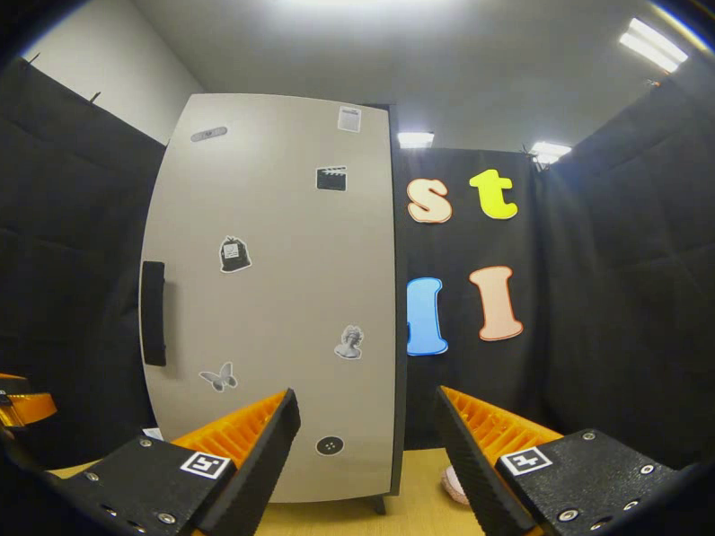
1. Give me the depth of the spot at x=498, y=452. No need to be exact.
Roughly 0.08 m.
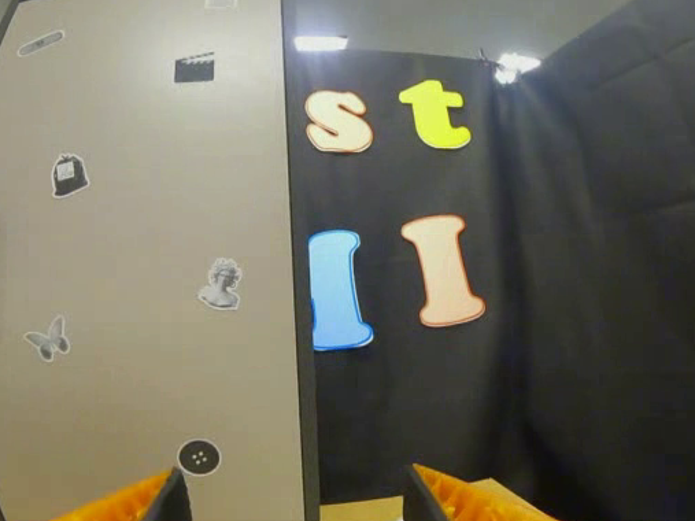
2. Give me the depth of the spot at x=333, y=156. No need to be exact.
Roughly 1.09 m.
